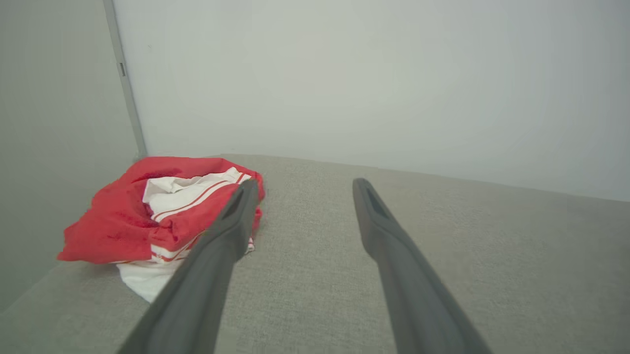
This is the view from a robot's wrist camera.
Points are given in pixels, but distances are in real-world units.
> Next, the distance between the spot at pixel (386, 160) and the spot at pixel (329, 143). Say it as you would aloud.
sixteen centimetres
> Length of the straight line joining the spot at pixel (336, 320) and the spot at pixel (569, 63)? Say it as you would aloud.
seventy-four centimetres
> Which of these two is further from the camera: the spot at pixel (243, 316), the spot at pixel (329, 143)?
the spot at pixel (329, 143)
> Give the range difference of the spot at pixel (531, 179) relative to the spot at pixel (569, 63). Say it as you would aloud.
twelve centimetres
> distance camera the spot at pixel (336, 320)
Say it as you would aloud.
twenty-one centimetres
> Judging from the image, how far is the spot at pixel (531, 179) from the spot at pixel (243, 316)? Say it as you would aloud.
seventy-nine centimetres
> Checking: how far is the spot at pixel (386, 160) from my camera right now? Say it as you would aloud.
sixty-seven centimetres
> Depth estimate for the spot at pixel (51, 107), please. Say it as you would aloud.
fifty-two centimetres
